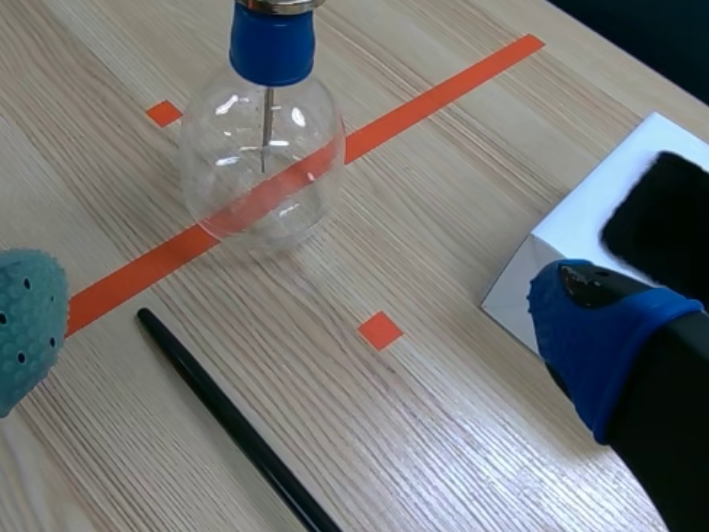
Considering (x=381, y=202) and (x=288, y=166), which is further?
(x=381, y=202)

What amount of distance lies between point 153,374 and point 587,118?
382mm

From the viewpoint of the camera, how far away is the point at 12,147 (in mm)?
361

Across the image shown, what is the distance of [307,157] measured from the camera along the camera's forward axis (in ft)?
0.954

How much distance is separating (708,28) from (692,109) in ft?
0.323

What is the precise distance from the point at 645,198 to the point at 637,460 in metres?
0.256

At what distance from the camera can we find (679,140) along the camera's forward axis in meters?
0.344

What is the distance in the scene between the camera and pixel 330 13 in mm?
485

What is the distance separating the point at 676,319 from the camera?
0.081m

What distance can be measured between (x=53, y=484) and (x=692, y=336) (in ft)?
0.916

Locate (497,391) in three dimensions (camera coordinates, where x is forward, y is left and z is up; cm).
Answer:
(32.2, -8.1, -7.1)

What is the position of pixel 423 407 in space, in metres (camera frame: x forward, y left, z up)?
(0.311, -0.038, -0.077)

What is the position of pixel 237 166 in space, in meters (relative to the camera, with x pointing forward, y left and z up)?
(0.284, 0.059, 0.050)

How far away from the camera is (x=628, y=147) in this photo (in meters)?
0.334

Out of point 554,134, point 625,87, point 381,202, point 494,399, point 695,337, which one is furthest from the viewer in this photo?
point 625,87

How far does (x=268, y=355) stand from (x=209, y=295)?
5.0cm

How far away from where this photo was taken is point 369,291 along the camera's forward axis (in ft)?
1.132

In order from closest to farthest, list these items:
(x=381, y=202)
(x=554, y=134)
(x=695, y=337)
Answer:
(x=695, y=337) → (x=381, y=202) → (x=554, y=134)

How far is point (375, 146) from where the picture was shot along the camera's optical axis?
1.346 ft

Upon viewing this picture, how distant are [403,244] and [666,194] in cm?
15.3

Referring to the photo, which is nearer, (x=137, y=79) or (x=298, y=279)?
(x=298, y=279)

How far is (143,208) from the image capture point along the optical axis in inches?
13.84
